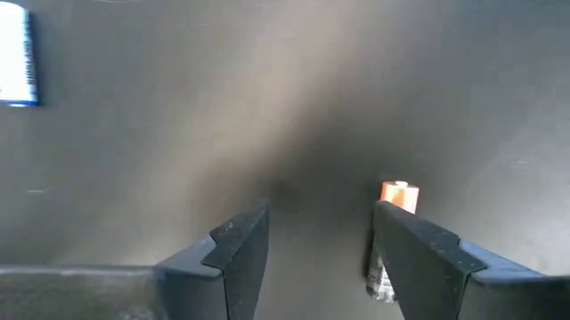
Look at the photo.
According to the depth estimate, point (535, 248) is 13 cm from the camera.
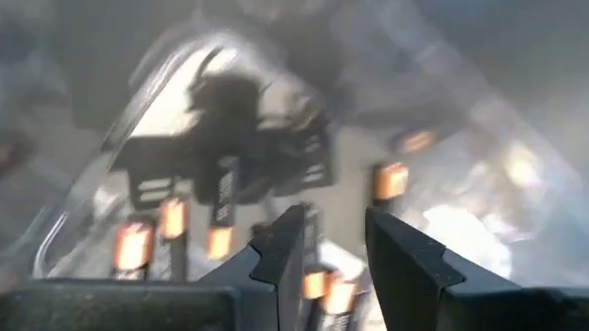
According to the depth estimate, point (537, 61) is 18 cm from the camera.
